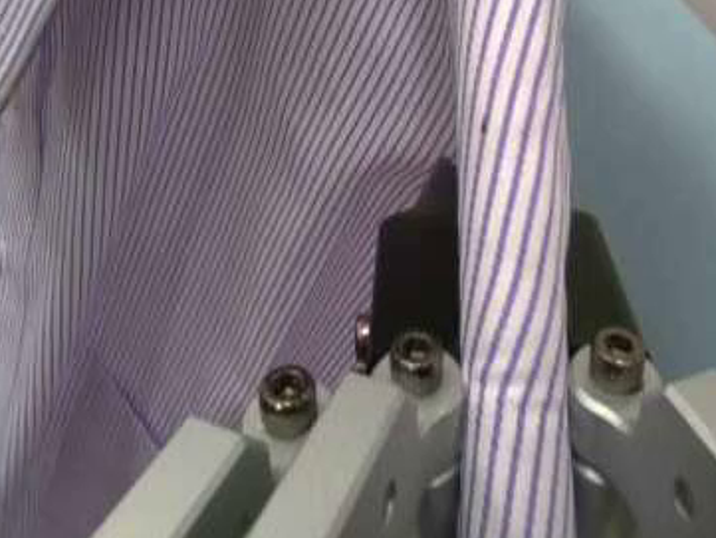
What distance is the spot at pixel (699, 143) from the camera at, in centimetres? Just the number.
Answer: 54.8
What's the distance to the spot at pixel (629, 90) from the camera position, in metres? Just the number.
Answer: 0.578
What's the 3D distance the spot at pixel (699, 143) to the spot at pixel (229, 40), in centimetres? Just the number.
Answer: 51.3
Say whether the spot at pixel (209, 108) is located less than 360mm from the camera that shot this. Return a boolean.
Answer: True
